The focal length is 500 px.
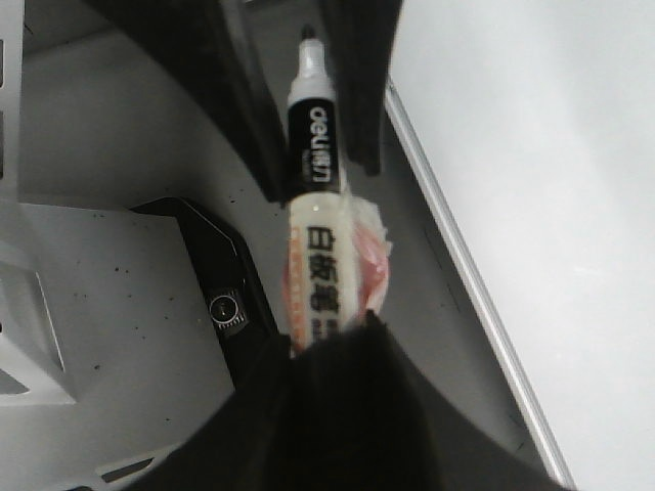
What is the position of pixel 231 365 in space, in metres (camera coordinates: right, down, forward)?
(-0.165, 0.218, 0.834)

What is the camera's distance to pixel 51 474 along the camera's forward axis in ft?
1.340

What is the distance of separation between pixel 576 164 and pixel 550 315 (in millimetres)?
109

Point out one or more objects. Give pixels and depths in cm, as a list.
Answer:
- pale grey panel (112, 338): 54.9 cm
- round socket (227, 307): 85.6 cm

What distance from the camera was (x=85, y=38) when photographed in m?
0.998

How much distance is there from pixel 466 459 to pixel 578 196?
0.979 ft

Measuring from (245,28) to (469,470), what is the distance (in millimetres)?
89

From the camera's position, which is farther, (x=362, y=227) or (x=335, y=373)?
(x=362, y=227)

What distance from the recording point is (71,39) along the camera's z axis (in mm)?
990

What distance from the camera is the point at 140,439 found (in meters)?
0.518

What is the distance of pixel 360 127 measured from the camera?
0.364ft

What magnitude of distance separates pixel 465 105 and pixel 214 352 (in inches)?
22.89

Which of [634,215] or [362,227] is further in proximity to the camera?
[634,215]

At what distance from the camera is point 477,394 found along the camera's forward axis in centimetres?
90.2

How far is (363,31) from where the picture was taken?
0.306 ft

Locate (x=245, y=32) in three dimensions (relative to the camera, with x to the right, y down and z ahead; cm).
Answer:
(-1.7, -4.1, 10.1)

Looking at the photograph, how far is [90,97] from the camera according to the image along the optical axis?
98.9cm
